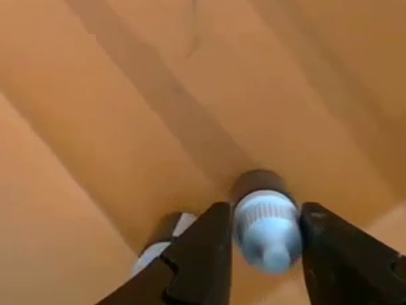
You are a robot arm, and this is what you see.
(1) Note to self: check how much farther point (84, 249) is from the camera than the small bottle at (264, 228). No need to be exact. Answer in a sentence.
Solution: Point (84, 249) is farther from the camera than the small bottle at (264, 228) by 5 centimeters.
(2) Note to self: check how much farther point (62, 170) is from the camera than point (365, 301). No need to be exact. Answer in a sentence.
Solution: Point (62, 170) is farther from the camera than point (365, 301) by 8 centimeters.
(3) Please report the distance between the lens and point (4, 84). No need to be exact. Answer in a sentence.
Solution: From the viewpoint of this photo, point (4, 84) is 14 centimeters away.
